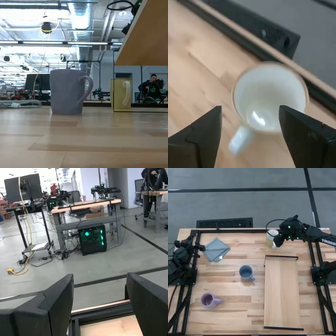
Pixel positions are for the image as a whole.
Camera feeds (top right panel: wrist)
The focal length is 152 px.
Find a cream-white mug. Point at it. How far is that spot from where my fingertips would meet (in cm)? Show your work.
Where the fingertips would meet: pixel (250, 110), depth ≈ 10.9 cm
Cream-white mug: pixel (269, 99), depth ≈ 20.2 cm
Forward = object depth - fingertip depth = 20.2 - 10.9 = 9.3 cm
Right of the fingertips ≈ 3.4 cm
Down from the fingertips ≈ 0.1 cm
Distance = √(forward² + right² + down²) = √(9.3² + 3.4² + 0.1²) = 9.9 cm
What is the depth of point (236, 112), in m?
0.183
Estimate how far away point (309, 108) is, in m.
0.289
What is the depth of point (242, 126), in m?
0.192
